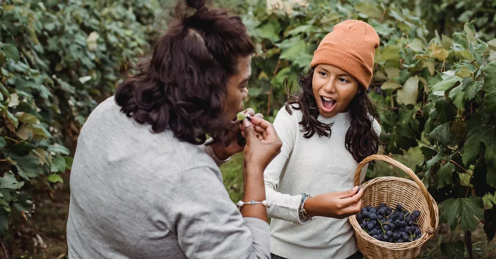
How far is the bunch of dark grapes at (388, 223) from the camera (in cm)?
199.0
